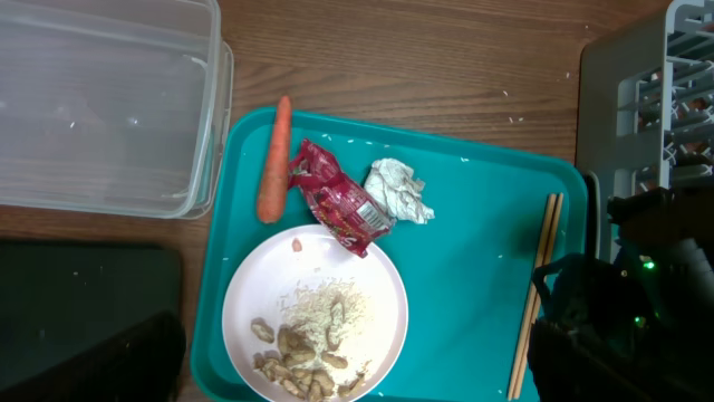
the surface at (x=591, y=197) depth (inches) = 16.2
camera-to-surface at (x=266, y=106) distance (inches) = 15.3
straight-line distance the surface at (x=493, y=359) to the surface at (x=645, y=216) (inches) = 10.0
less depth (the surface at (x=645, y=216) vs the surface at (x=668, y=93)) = surface at (x=645, y=216)
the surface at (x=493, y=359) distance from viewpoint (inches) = 16.0
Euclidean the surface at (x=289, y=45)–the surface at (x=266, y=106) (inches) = 2.9
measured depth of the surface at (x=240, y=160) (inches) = 14.9
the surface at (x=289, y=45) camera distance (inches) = 15.6
